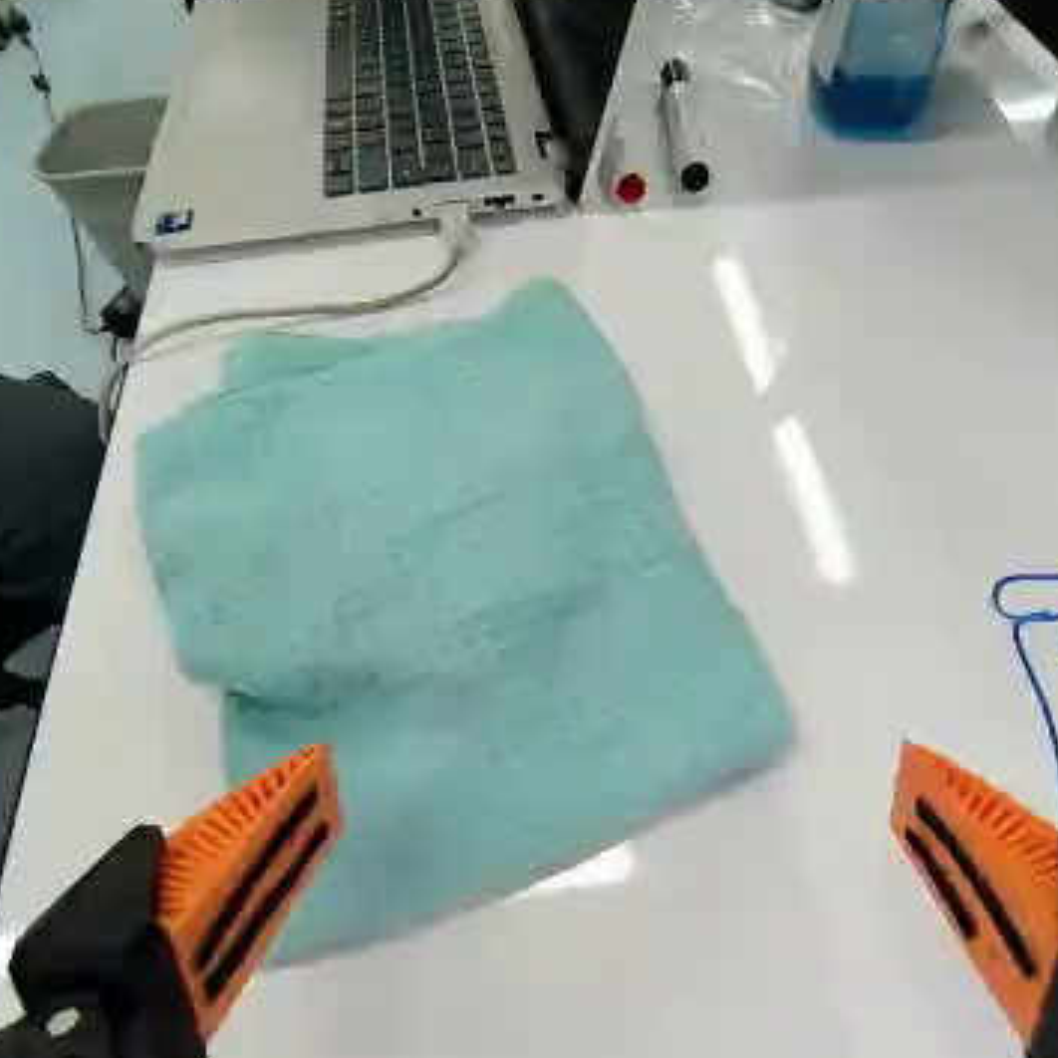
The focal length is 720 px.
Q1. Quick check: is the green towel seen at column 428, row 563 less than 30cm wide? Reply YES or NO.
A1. YES

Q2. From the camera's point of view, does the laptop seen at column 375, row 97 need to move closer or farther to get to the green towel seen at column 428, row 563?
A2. closer

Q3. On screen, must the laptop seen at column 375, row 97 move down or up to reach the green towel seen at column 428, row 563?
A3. down

